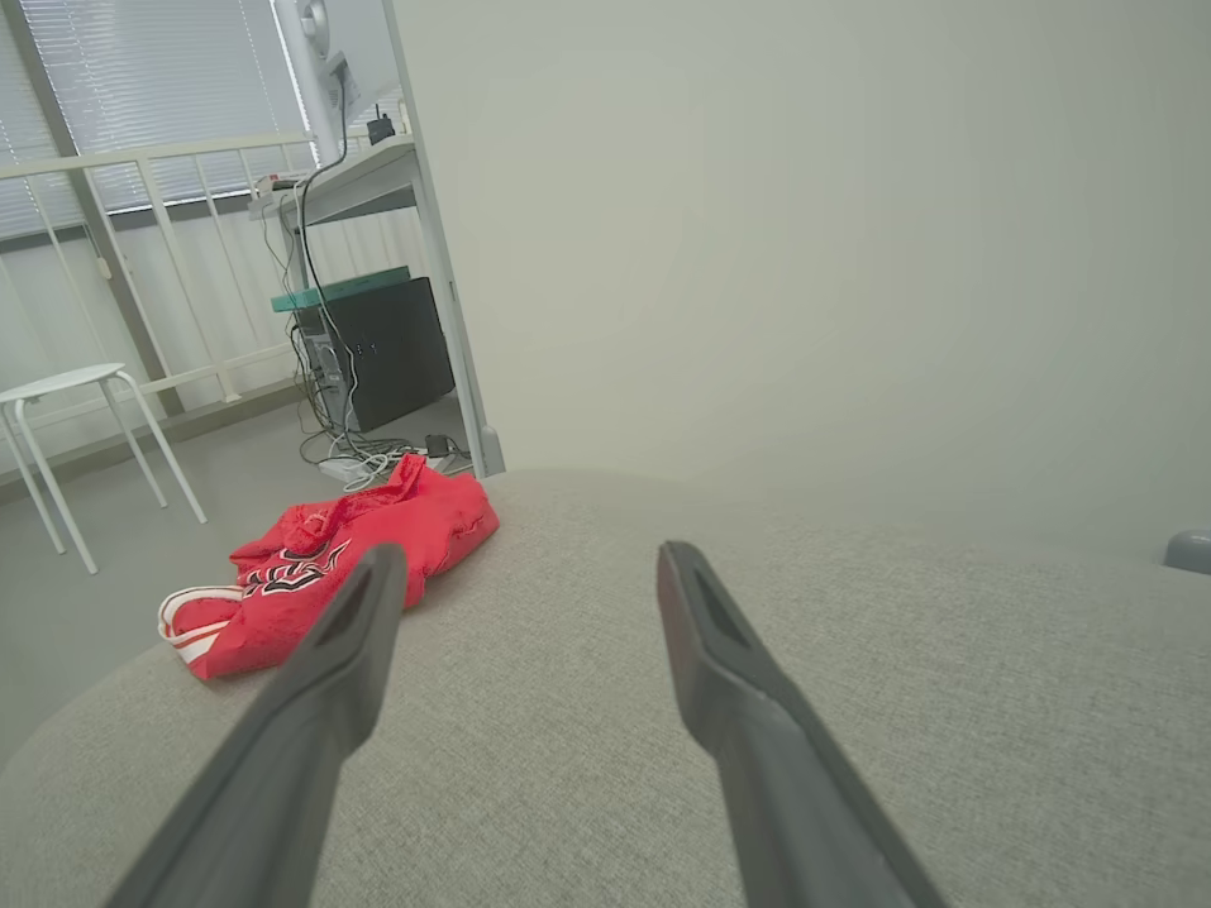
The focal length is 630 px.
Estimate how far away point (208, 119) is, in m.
2.543
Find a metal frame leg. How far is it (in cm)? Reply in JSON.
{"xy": [79, 539], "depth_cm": 166.3}
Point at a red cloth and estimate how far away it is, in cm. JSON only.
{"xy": [235, 627], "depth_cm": 35.7}
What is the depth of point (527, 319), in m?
0.975
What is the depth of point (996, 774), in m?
0.207
